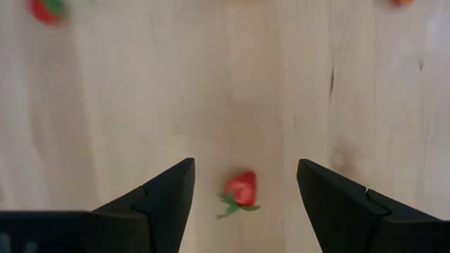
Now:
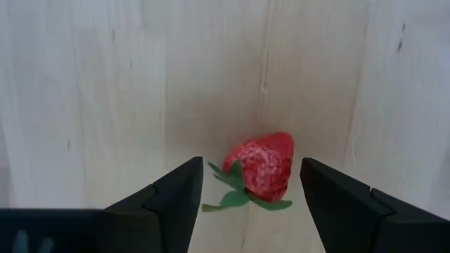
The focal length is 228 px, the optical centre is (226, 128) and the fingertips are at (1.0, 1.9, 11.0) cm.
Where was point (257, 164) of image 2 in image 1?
[240, 190]
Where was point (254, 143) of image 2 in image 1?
[237, 181]
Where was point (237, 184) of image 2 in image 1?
[232, 201]
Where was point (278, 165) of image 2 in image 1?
[250, 189]
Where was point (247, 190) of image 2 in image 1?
[237, 203]
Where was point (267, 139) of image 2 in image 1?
[243, 177]
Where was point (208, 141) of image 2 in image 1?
[213, 182]
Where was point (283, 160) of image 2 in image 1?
[252, 187]
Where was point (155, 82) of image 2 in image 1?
[181, 155]
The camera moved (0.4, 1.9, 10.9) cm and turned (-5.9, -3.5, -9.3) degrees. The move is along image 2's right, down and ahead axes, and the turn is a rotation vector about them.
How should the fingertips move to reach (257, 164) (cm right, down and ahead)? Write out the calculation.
In image 1: (240, 190)
Lens distortion: small
Corrected for the turn = (240, 190) rotated by (5.9, 3.5, 9.3) degrees = (245, 168)
Parallax in x = 245 - 257 = -12 px
Pixels from centre = 245 - 226 = 19 px
Depth = (focal length × move right - pixels from centre × move ahead) / parallax = (228 × 0.4 - 19 × 10.9) / (-12) = (91.2 - 207.1) / (-12) = -115.9 / (-12) = 9.7 cm
Right of the camera = (x - centre x) × depth / focal length = (257 - 226) × 9.7 / 228 = 1.3 cm
Down from the camera = (y - centre y) × depth / focal length = (164 - 128) × 9.7 / 228 = 1.5 cm
Offset = (right, down, depth) - fingertips = (1.3, 1.5, 9.7) - (1.0, 1.9, 11.0) = (0.3, -0.4, -1.3) cm
Is that point where the fingertips would close? yes
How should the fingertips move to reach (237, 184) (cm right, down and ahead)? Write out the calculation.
In image 1: (232, 201)
Lens distortion: small
Corrected for the turn = (232, 201) rotated by (5.9, 3.5, 9.3) degrees = (236, 177)
Parallax in y = 177 - 184 = -7 px, too small to triangulate
Depth ≈ 10.1 cm
Right of the camera = (x - centre x) × depth / focal length = (237 - 226) × 10.1 / 228 = 0.5 cm
Down from the camera = (y - centre y) × depth / focal length = (184 - 128) × 10.1 / 228 = 2.5 cm
Offset = (right, down, depth) - fingertips = (0.5, 2.5, 10.1) - (1.0, 1.9, 11.0) = (-0.5, 0.6, -0.9) cm
Is that point where the fingertips would close? yes
